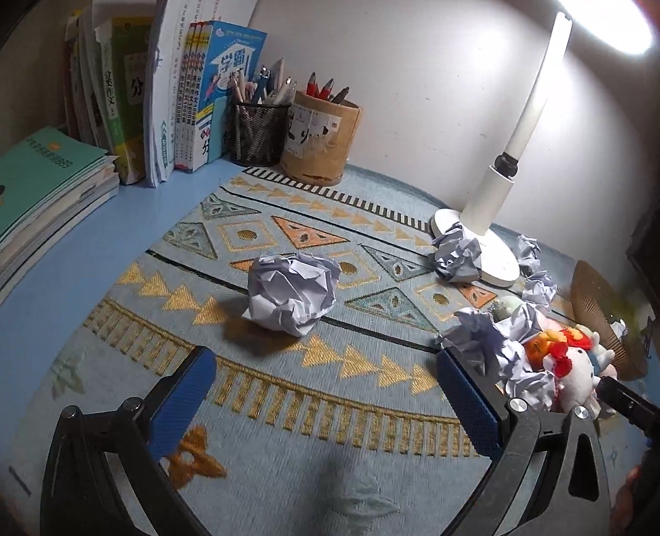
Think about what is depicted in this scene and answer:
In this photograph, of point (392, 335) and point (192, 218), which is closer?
point (392, 335)

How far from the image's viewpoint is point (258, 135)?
33.4 centimetres

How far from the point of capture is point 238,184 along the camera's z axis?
1.004ft

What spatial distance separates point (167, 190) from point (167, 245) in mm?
111

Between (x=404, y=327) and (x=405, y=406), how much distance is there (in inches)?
2.76

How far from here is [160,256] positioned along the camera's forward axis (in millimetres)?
191

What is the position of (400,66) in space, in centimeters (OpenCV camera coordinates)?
(10.6, -29.9, 29.6)

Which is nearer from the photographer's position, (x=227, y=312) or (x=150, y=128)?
(x=227, y=312)

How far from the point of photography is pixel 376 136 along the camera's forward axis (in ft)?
1.233

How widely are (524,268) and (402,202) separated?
23.8 cm

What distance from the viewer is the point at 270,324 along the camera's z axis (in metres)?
0.151

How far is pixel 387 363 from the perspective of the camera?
0.179 m

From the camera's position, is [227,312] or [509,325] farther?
[509,325]

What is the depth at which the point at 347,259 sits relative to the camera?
0.831 feet

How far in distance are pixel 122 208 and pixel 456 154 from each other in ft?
1.546

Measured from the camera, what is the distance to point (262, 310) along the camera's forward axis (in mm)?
150

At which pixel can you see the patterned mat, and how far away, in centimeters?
[369, 388], 16.1 centimeters

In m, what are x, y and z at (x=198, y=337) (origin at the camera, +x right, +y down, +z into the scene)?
(-0.086, 0.046, 0.153)
